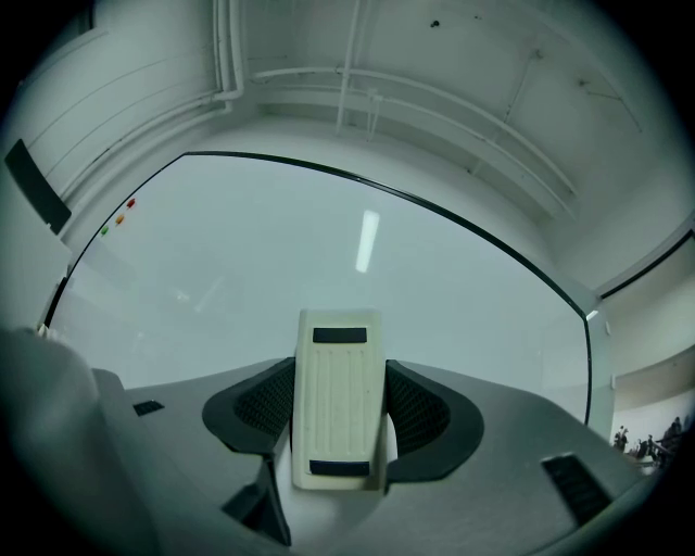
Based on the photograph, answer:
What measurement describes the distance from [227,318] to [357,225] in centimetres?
16.0

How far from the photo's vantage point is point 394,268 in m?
0.155

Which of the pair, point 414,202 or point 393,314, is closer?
point 393,314

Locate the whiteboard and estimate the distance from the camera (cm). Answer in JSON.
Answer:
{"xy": [327, 250], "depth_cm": 16.0}

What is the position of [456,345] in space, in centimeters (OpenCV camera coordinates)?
(9.7, 5.9, 12.2)

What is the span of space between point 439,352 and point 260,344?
0.475 ft

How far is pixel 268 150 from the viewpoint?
3.124 feet

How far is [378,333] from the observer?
0.094 m

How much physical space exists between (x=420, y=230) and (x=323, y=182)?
0.152m

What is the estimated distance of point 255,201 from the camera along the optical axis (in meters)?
0.193

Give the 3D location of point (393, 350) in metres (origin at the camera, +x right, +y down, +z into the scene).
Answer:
(0.037, 0.056, 0.119)

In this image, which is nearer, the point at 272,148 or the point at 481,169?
the point at 272,148

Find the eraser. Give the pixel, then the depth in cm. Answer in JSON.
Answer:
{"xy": [339, 399], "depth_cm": 7.6}

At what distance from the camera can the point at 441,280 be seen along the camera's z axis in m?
0.153

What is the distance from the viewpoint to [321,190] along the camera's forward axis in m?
0.209

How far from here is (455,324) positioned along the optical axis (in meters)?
0.132

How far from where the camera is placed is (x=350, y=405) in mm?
74

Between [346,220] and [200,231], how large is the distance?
0.188 m

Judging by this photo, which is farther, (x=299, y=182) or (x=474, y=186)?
(x=474, y=186)
